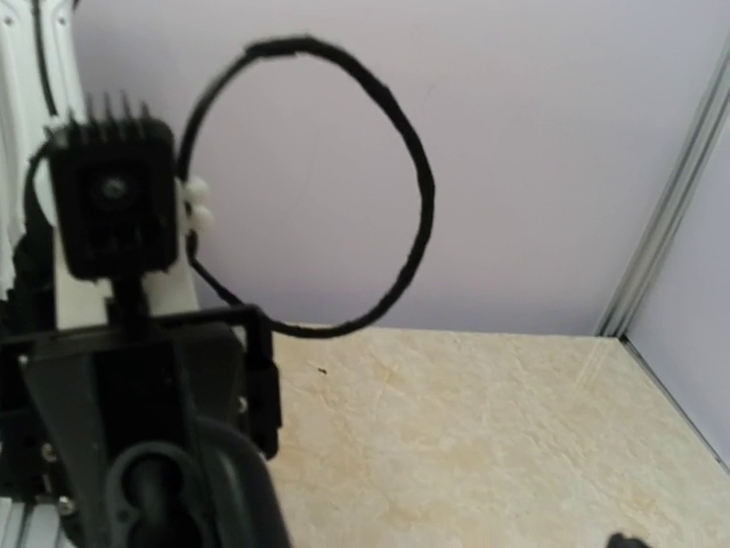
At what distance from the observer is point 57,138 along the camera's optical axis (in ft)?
0.455

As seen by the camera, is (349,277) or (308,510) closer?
(308,510)

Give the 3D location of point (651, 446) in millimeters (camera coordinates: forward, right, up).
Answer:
(646, 355, -209)

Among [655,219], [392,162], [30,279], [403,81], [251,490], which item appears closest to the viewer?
[251,490]

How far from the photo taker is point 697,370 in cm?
74.4

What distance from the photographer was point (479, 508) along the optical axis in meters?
0.520

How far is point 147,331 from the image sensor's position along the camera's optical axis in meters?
0.189

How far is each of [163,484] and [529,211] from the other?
71.2 cm

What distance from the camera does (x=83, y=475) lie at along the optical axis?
0.135 m

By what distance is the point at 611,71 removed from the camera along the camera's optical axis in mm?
678

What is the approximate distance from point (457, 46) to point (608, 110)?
23.3cm

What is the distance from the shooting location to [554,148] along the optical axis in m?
0.722

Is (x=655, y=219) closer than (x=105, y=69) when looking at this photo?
No

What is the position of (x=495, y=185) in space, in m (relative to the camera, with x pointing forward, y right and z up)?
(0.732, 0.175, 0.114)

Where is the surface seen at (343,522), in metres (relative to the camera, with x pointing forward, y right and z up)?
(0.478, -0.013, -0.213)

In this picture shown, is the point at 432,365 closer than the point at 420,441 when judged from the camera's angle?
No

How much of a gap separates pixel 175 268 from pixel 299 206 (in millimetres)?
492

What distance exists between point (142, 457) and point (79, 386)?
0.142ft

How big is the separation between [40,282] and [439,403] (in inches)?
18.02

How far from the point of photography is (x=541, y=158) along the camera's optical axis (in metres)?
0.725

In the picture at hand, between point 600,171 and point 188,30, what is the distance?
1.814 ft

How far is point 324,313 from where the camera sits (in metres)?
0.780

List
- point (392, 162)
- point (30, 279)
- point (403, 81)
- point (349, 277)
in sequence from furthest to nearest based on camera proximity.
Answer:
1. point (349, 277)
2. point (392, 162)
3. point (403, 81)
4. point (30, 279)
